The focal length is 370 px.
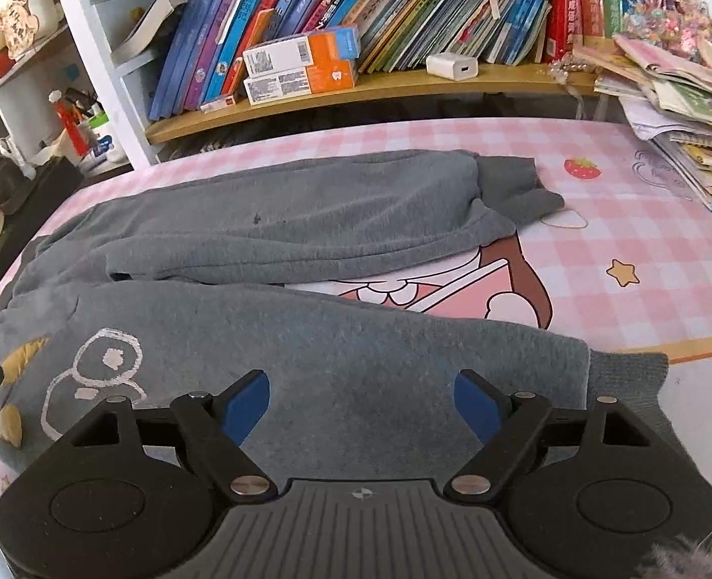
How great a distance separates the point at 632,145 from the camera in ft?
1.031

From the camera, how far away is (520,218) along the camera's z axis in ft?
0.821

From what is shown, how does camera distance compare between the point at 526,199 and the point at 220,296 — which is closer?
the point at 220,296

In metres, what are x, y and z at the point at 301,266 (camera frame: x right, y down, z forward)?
(-0.036, -0.015, 0.246)

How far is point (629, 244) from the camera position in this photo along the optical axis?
0.224 metres

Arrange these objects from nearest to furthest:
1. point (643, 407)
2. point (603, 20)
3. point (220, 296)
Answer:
point (643, 407), point (220, 296), point (603, 20)

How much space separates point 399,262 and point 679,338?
19.4 centimetres

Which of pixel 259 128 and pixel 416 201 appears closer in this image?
pixel 416 201

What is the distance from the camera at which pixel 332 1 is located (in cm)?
37.5

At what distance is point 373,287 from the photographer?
9.59 inches

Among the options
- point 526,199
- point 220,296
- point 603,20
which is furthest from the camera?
point 603,20

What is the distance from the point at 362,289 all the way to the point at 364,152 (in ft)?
0.632

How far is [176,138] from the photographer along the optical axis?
51.9 cm

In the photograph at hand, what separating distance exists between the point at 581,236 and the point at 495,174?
85 millimetres

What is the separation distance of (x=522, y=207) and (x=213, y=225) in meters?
0.264

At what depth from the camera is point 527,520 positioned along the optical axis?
4.5 centimetres

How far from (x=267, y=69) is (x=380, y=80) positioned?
0.145 meters

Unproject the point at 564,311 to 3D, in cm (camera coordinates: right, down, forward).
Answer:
(12.6, 1.3, 20.1)

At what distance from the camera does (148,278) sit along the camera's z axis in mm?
259

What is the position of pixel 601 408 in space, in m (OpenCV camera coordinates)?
(0.061, 0.030, 0.076)

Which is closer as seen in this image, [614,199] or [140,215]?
[614,199]

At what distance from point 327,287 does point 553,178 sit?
22.2cm

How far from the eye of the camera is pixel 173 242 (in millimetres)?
263
